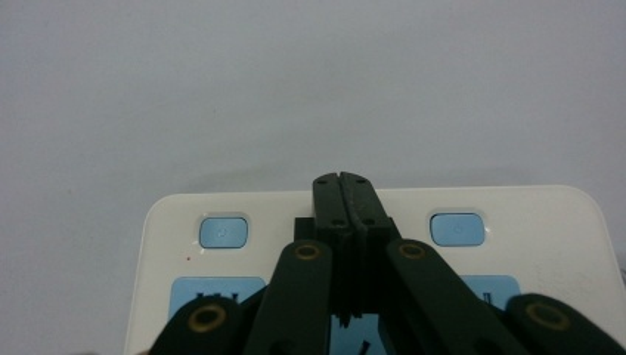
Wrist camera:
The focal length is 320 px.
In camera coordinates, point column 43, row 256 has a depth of 5.9 inches.
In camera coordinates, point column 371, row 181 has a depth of 6.0 inches.
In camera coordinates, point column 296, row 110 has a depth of 6.5 inches.
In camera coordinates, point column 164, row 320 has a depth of 4.3 inches.
